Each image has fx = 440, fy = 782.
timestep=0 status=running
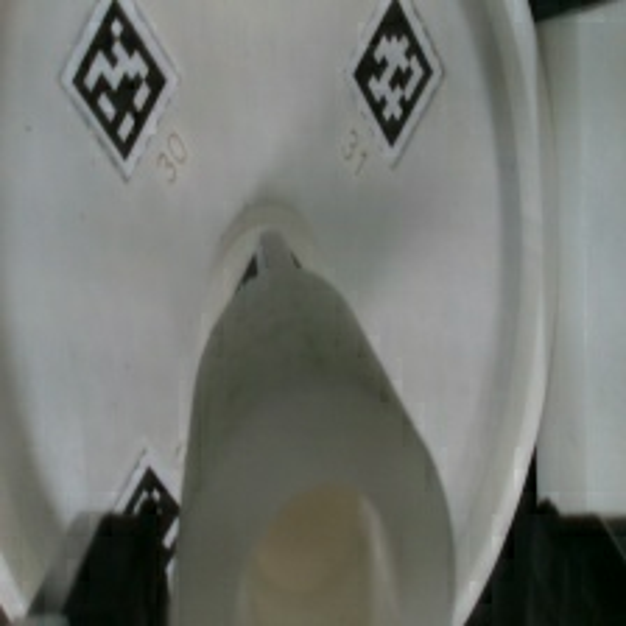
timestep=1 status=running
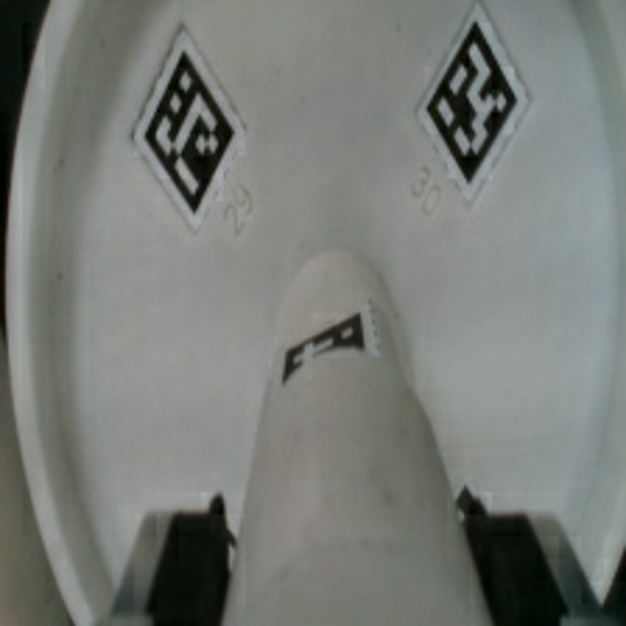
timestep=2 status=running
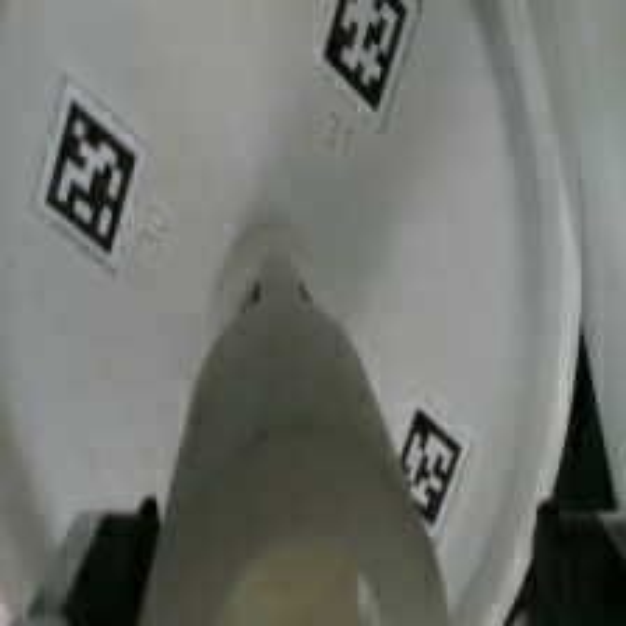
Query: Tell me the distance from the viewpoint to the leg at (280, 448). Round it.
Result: 2 inches or so.
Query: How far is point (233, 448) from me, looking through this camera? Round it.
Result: Roughly 2 inches from the viewpoint.
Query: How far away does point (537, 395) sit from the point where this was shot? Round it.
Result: Its depth is about 6 inches.
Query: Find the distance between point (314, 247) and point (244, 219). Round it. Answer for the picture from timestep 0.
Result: Estimated: 1 inch.
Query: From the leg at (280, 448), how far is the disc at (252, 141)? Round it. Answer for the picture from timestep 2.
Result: 4 inches
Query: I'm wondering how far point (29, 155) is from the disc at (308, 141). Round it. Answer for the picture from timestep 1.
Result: Approximately 3 inches.
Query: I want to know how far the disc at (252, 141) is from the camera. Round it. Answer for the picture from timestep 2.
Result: Approximately 5 inches.
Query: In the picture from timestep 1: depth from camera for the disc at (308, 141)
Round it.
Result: Close to 5 inches.
